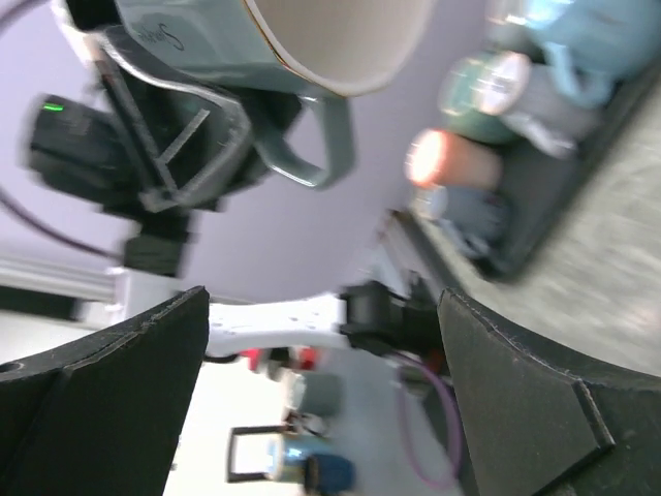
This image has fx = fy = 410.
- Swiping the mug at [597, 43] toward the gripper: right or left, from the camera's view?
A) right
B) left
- B
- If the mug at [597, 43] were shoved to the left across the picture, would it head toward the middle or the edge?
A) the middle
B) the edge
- A
